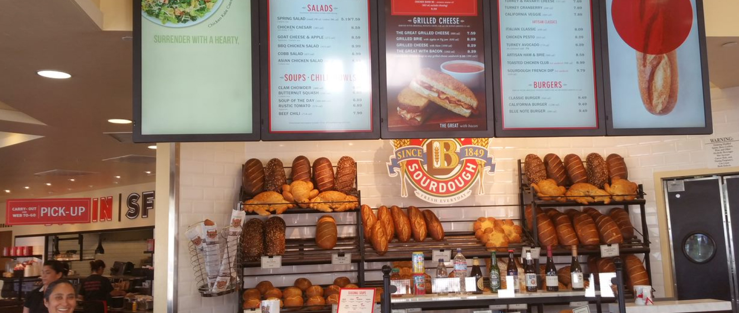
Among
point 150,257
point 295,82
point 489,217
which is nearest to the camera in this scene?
point 295,82

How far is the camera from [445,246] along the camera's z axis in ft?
16.6

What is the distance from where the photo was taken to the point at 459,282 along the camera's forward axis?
11.0ft

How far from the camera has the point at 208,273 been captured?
14.3 feet

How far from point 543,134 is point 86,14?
7.93 feet

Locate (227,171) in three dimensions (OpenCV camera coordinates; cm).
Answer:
(-119, 13, 519)

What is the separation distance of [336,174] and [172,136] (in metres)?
2.36

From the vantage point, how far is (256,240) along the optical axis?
4.88m

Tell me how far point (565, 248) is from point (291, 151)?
251cm

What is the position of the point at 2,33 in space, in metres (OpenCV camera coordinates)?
(-2.06, -0.69, 3.52)

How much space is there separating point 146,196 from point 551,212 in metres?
9.95

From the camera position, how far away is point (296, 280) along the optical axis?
519 cm

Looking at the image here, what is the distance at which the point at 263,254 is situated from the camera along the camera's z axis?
4899 mm

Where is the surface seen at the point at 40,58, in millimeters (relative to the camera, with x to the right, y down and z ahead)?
(-2122, -634, 4042)

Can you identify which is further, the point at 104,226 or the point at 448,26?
the point at 104,226

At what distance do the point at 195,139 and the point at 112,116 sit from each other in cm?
362

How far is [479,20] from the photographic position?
10.7 feet

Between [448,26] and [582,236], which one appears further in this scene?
[582,236]

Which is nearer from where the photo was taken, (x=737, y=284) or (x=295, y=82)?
(x=295, y=82)

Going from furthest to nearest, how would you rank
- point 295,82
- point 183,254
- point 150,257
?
point 150,257
point 183,254
point 295,82

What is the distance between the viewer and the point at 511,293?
3.27 meters

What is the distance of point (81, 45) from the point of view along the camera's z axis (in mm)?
3739

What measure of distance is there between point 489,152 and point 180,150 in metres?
2.70
